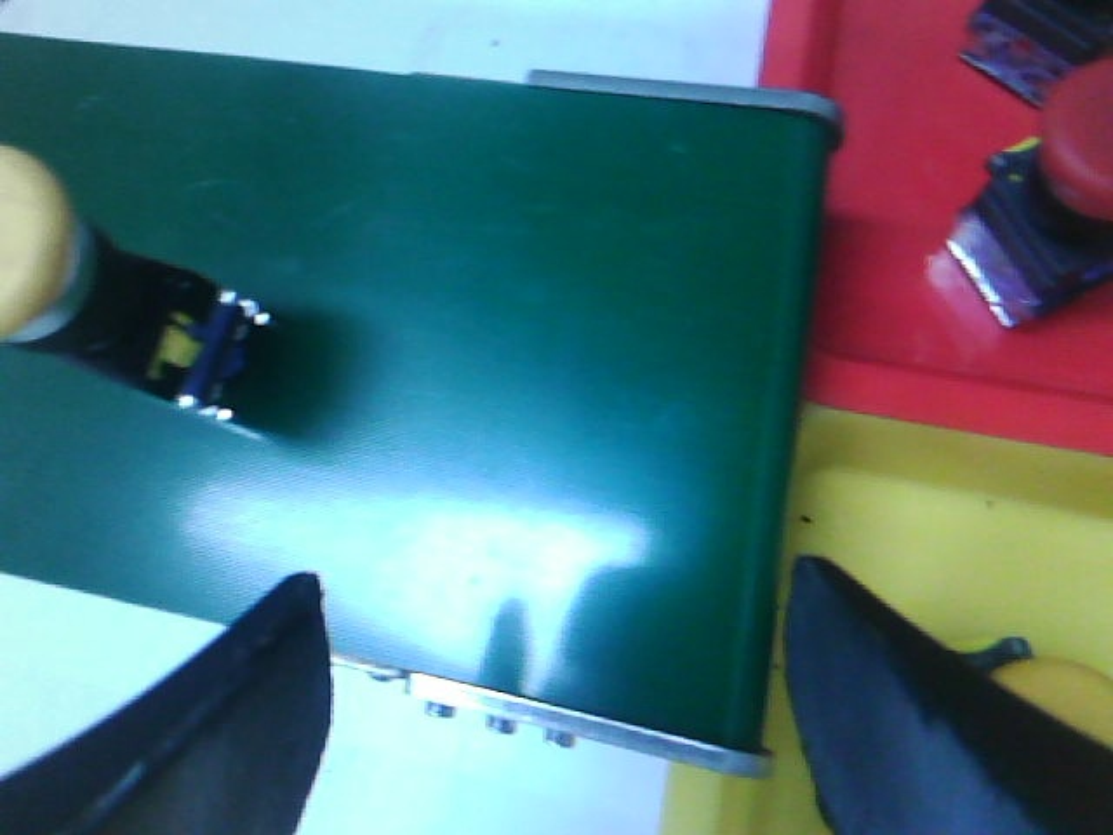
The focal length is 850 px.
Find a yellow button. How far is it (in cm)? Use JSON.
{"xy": [37, 216], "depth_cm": 14.1}
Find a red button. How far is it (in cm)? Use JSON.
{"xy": [1075, 152], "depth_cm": 19.3}
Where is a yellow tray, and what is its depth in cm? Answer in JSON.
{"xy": [979, 534], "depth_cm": 24.7}
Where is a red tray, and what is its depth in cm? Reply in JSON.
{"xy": [910, 347], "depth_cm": 26.1}
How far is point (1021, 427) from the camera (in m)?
0.223
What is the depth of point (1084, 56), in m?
0.245
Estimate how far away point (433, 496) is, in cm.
20.0
